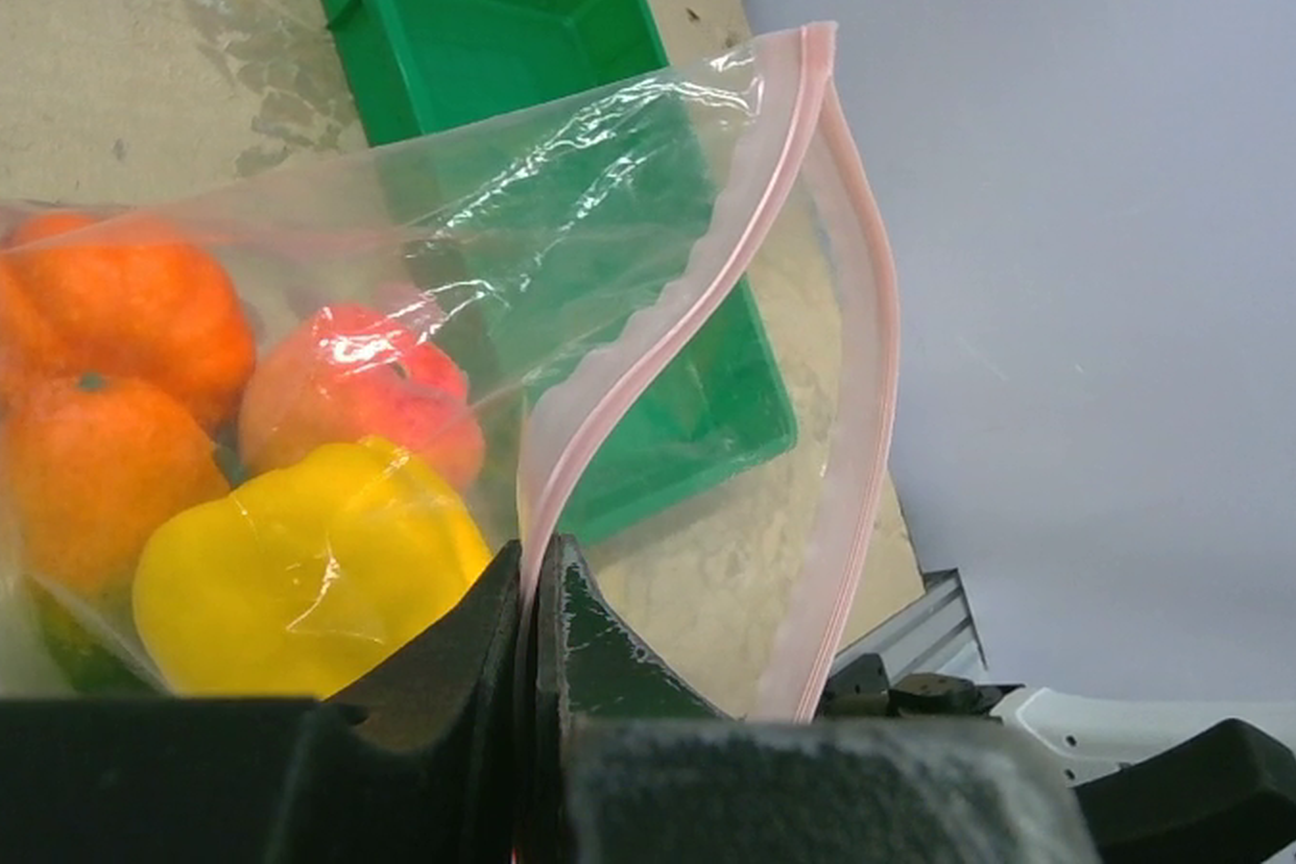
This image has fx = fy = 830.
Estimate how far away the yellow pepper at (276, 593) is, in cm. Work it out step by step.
Actual size ≈ 8.0 cm
Endpoints: (152, 656), (459, 502)
Size in the image = √((459 - 152)² + (656 - 502)²) = 343 px
Distance = focal length · actual size / size in the image = 830 · 8.0 / 343 = 19.4 cm
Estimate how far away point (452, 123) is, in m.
0.507
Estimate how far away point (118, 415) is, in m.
0.220
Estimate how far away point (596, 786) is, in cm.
3.1
